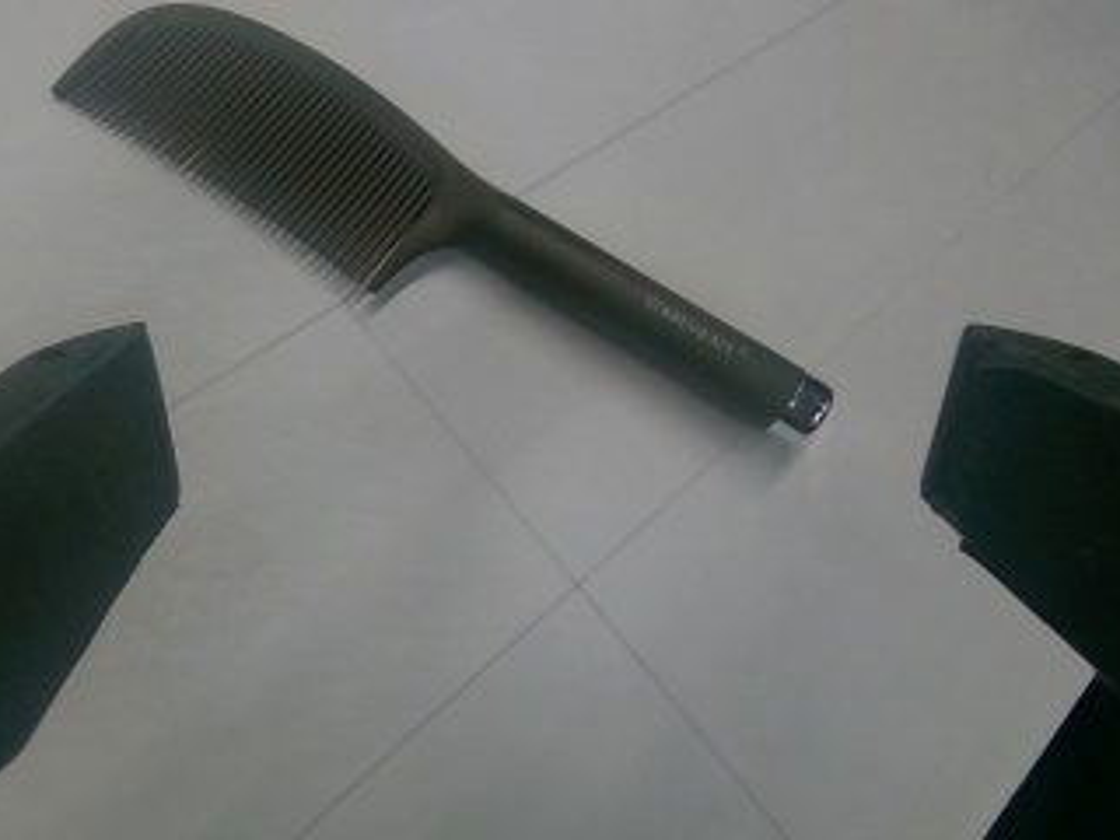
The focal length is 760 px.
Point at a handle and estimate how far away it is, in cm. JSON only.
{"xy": [729, 369], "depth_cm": 18.8}
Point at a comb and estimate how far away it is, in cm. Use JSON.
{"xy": [197, 82], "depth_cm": 20.5}
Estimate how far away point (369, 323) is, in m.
0.194
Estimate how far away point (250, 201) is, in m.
0.199
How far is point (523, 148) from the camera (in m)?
0.222
